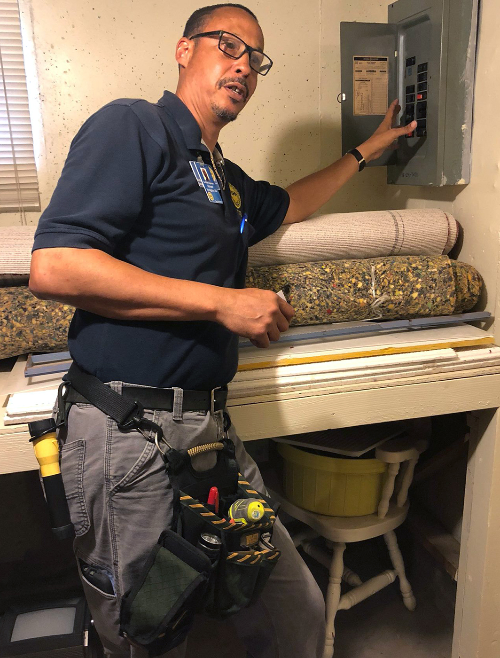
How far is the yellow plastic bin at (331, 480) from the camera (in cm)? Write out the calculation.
Edges: (283, 476), (381, 491)
True size ≈ 29.4 cm
Size in pixels = √((381 - 283)² + (491 - 476)²) = 99 px
Focal length ≈ 530 px
Depth = focal length · true size / size in pixels = 530 · 29.4 / 99 = 157.4 cm
